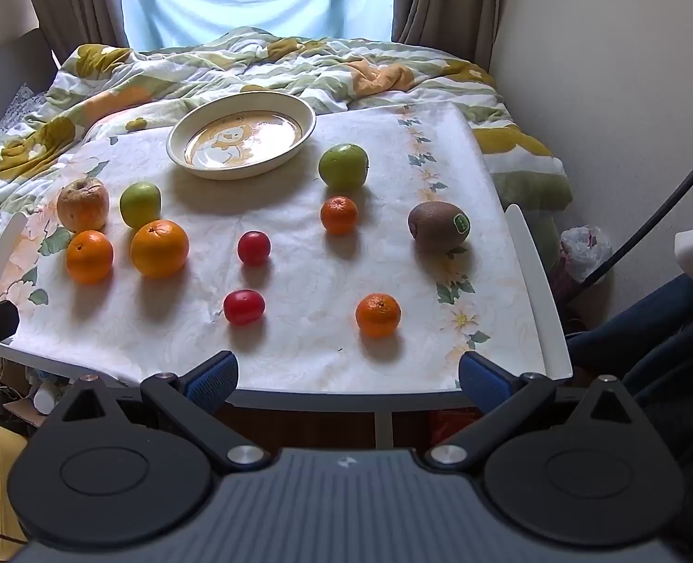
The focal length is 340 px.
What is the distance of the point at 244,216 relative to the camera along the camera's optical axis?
34.8 cm

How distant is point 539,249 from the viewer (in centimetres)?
65.4

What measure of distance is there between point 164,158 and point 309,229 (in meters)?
0.25

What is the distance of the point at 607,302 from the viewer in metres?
0.67

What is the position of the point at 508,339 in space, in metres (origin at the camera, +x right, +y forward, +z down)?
(0.139, 0.271, 0.050)

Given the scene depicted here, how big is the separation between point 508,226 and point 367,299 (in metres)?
0.18

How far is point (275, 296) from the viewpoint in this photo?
297 mm

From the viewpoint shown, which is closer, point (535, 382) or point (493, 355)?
point (535, 382)

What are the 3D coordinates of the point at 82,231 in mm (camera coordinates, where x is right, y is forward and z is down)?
(-299, 306, -54)

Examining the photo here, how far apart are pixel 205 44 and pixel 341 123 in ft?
3.61

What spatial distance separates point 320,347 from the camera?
0.27 metres

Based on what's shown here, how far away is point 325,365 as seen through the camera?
0.26 meters

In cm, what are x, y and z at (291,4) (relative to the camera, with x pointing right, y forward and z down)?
(-24.6, 116.4, -123.6)

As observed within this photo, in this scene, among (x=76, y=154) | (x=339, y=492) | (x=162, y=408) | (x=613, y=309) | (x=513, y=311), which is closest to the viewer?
(x=339, y=492)

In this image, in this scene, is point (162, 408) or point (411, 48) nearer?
point (162, 408)

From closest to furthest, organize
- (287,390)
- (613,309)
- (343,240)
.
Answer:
(287,390) < (343,240) < (613,309)

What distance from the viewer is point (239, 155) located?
15.65 inches

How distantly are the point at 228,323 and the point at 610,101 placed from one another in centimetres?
91.7

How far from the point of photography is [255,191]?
369mm

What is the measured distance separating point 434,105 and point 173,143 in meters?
0.39

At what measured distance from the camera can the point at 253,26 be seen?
1.23 m

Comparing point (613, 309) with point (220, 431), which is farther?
point (613, 309)

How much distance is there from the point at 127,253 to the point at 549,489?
388mm
